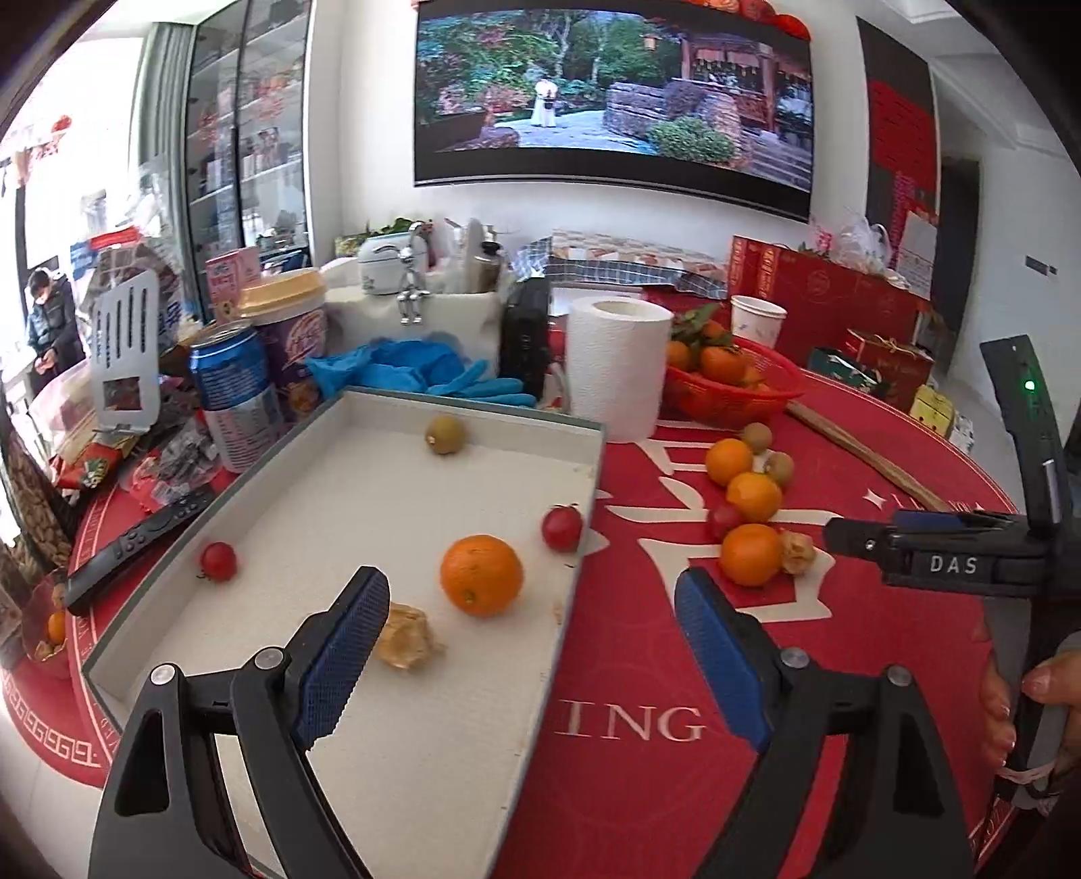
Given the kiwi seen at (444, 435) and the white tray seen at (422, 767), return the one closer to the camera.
The white tray is nearer.
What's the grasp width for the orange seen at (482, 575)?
About 3.6 cm, judging by the image.
